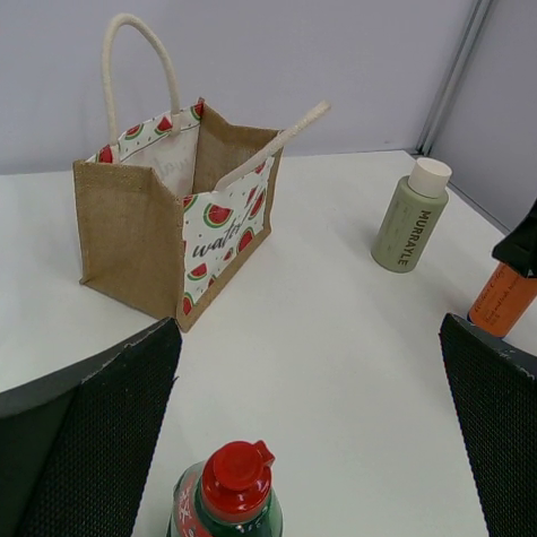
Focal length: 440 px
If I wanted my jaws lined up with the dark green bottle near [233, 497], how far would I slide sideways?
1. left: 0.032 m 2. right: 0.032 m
1

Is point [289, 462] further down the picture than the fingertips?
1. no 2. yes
2

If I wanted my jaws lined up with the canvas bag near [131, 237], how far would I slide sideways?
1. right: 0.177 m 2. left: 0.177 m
2

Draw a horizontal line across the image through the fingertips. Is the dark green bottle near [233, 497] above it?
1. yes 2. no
2

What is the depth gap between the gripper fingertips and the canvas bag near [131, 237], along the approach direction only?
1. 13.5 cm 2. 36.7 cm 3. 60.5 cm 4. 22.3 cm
4

